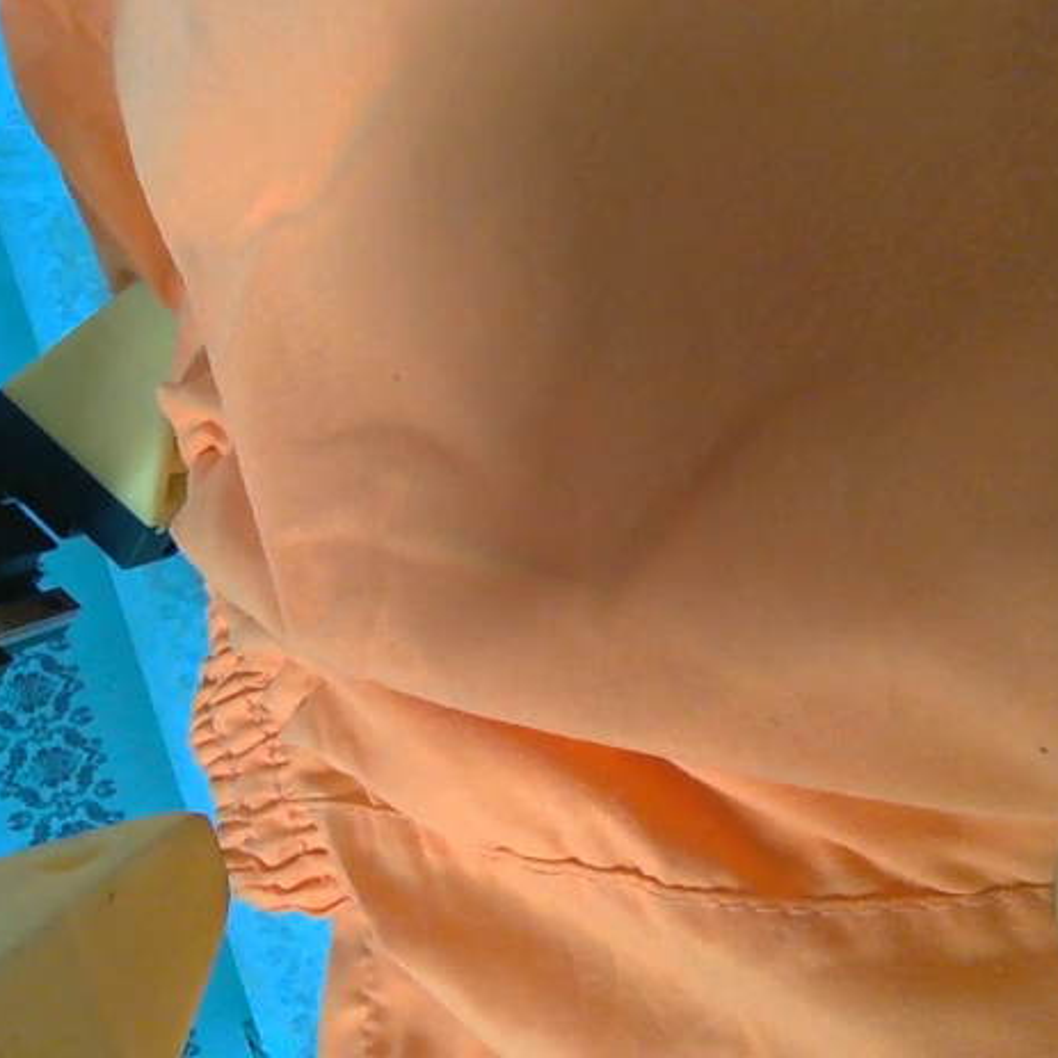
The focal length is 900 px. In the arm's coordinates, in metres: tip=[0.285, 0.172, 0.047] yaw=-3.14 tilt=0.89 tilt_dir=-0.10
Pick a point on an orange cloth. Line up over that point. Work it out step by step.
Orange cloth: at (775, 412)
Spot straight below the gripper: (803, 770)
Error right in the image ≈ -0.010 m
Error up in the image ≈ 0.041 m
Image right, in the arm's axes = (cos(yaw), sin(yaw)) = (cos(-3.14), sin(-3.14)) = (-1.000, -0.002)
Image up, in the arm's axes = (-sin(yaw), cos(yaw)) = (0.002, -1.000)
Move = error right × image right + error up × image up = -0.010 × (-1.000, -0.002) + 0.041 × (0.002, -1.000) = (0.010, -0.041) m
New position = tip + move = (0.285, 0.172) + (0.010, -0.041) = (0.295, 0.131) m
Distance to move = √(0.010² + (-0.041)²) = 0.042 m
Already lined up (within 0.02 m)? 0.042 ≥ 0.02, so no
